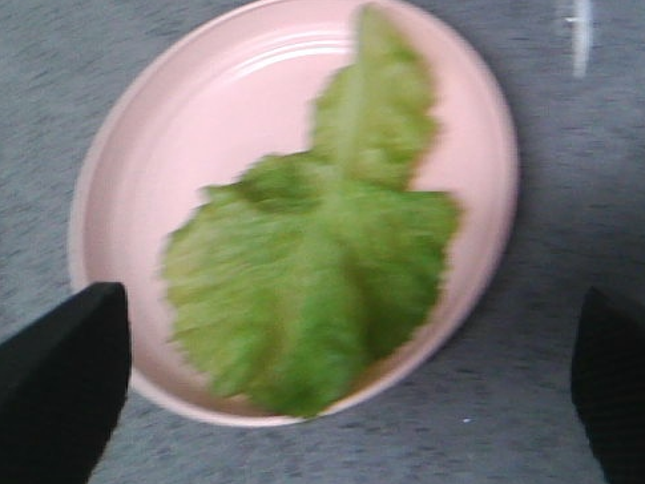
Input: To grab the round pink plate located at (198,122), do I steer left or right? Answer in JSON.
Output: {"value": "left"}
Input: How far forward until the jaws are level with the round pink plate located at (198,122)? I need it in cm. Roughly is fine. Answer in JSON.
Output: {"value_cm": 22}
